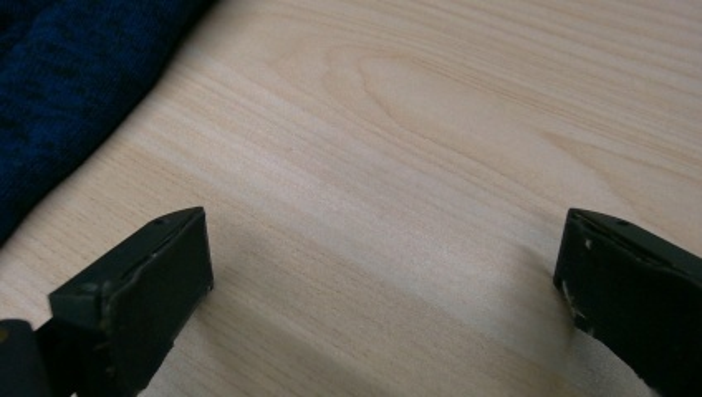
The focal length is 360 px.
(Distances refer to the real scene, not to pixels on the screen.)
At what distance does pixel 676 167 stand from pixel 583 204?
36mm

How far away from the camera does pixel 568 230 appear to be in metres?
0.080

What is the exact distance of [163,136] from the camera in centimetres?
12.4

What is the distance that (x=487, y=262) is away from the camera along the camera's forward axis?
4.01 inches

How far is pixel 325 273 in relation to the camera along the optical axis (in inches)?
3.97

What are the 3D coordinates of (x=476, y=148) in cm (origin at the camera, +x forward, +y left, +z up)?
(12.0, -4.2, 1.7)

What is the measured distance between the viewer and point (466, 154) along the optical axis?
0.119m

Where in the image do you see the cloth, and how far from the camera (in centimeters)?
(67, 85), 12.2 centimeters

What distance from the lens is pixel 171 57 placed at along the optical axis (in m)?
0.142

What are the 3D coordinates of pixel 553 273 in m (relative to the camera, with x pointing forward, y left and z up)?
(0.101, -0.057, -0.021)

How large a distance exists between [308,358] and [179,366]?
1.28 inches

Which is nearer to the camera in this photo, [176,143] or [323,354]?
[323,354]

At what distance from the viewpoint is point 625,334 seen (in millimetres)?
68

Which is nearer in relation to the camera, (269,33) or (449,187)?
(449,187)

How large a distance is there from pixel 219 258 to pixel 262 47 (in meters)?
0.088

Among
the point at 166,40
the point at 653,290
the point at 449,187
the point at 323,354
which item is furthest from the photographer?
the point at 166,40

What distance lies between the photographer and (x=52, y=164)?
11.4 centimetres
